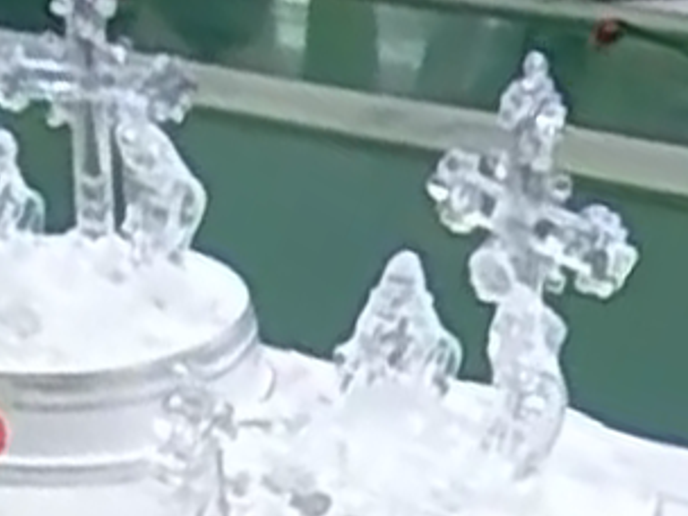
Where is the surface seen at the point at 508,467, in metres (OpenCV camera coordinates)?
(0.047, 0.060, 0.521)

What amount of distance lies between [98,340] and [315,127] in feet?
1.38

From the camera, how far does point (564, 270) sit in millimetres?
533

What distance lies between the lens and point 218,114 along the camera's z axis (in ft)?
3.51

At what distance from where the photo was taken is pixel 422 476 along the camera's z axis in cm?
53.3

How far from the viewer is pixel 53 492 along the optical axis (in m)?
0.60

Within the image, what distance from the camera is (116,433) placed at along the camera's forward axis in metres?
0.60

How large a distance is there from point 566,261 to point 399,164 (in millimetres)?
458

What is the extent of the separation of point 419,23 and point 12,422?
3.523 feet

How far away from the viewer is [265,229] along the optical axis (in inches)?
40.57

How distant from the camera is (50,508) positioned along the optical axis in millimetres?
591

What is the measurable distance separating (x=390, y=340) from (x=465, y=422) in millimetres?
43

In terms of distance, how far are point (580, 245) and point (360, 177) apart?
483 mm

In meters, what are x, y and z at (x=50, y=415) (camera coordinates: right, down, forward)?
(-0.100, 0.053, 0.613)

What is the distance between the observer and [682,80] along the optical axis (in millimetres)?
1228

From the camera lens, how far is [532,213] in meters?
0.54

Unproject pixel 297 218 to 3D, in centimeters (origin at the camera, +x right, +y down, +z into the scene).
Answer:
(-2.6, -2.2, 101.4)
